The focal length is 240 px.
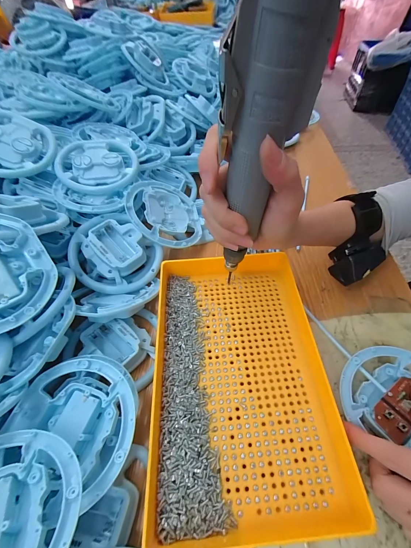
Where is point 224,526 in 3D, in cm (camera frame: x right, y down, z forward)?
(1.4, 18.1, 15.6)

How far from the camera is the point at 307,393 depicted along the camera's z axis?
209 mm

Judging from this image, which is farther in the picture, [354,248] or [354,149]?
[354,149]

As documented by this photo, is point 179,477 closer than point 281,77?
No

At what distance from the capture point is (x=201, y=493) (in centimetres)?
16.8

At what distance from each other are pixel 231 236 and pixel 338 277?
0.158m

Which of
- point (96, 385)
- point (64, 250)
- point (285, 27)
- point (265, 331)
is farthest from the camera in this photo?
point (64, 250)

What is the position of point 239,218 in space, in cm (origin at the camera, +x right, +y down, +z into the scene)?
(2.8, -4.0, 18.6)

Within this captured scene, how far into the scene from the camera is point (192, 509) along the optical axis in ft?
0.530

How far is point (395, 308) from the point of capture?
0.269m

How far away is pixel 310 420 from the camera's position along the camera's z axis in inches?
7.66

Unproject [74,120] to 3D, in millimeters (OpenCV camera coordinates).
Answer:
(-214, -252, 446)

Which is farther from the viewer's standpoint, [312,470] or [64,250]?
[64,250]

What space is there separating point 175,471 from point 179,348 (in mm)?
100

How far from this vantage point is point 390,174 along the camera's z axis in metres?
1.796

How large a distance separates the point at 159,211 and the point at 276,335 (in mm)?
218

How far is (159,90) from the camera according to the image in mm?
530

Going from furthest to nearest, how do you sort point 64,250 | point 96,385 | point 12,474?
point 64,250
point 96,385
point 12,474

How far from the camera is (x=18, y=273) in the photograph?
9.11 inches

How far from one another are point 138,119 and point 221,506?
56.0 centimetres

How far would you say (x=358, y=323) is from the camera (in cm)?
26.0

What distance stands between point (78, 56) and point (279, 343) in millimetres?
652

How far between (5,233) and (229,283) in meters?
0.221
